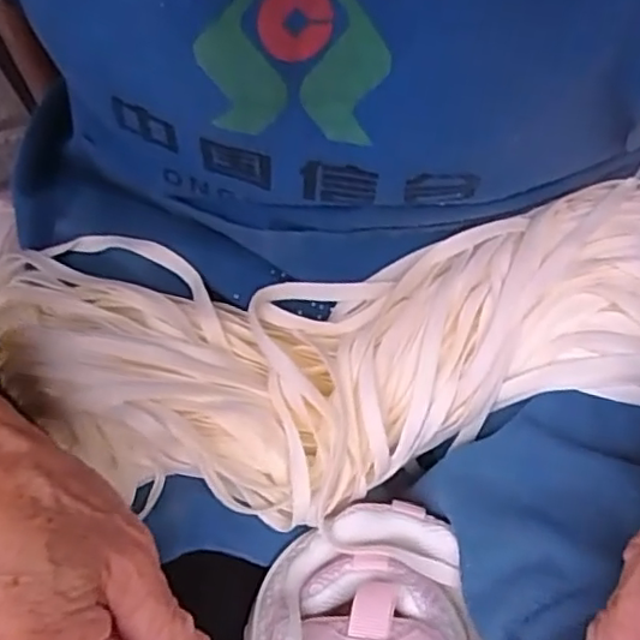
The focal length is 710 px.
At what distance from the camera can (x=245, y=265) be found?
342mm

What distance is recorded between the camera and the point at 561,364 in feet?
0.997

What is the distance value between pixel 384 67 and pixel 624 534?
0.637ft

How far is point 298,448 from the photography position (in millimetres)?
307

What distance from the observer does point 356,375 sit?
309 millimetres

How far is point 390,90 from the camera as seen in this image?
25.3cm

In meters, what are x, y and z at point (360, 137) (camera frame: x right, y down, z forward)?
(0.016, -0.068, 0.267)

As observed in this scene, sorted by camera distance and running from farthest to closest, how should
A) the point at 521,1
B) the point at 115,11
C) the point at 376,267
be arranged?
the point at 376,267 → the point at 115,11 → the point at 521,1

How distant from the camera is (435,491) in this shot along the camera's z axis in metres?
0.311

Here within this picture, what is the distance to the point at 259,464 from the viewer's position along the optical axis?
0.316m

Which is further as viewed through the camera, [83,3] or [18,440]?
[83,3]

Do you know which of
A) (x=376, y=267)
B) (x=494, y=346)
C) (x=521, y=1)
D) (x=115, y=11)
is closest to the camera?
(x=521, y=1)

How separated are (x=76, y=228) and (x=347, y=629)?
0.761 feet

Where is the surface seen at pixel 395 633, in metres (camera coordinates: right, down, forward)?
(0.028, 0.118, 0.260)

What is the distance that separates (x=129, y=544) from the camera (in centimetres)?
23.1

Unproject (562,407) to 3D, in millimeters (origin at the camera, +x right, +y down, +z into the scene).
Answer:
(105, 38, 297)

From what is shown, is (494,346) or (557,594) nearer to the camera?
(557,594)

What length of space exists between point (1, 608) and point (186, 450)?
0.330ft

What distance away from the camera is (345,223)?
0.304 meters

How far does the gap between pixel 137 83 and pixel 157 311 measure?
9.6 centimetres

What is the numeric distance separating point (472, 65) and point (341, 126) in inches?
2.08

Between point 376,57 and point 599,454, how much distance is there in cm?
17.7

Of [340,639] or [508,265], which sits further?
[508,265]
